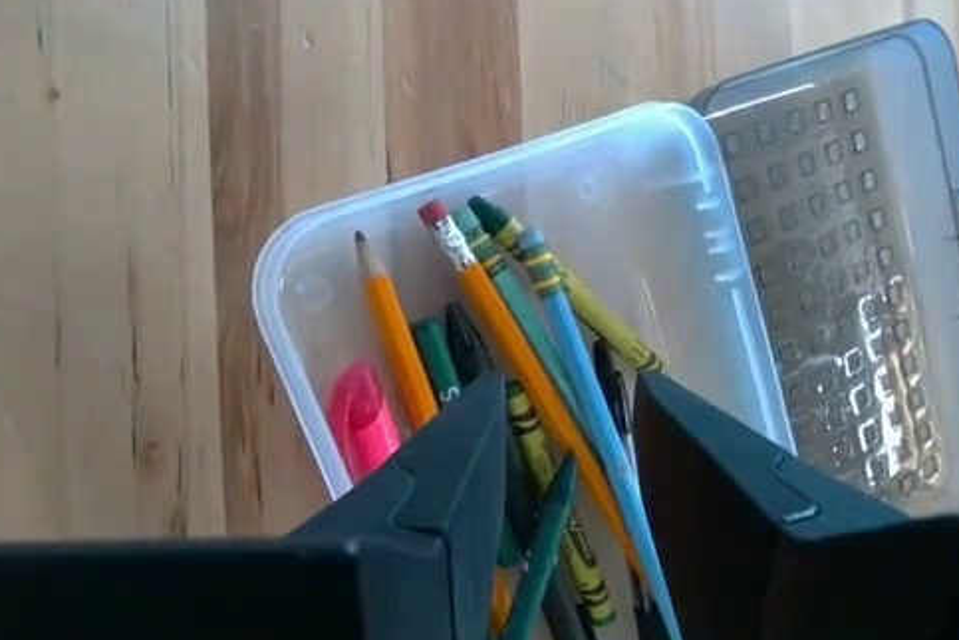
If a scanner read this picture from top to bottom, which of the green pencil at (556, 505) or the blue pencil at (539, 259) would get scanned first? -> the blue pencil
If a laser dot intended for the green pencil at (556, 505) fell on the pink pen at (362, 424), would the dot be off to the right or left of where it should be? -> left
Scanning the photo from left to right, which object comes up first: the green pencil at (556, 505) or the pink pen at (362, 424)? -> the pink pen
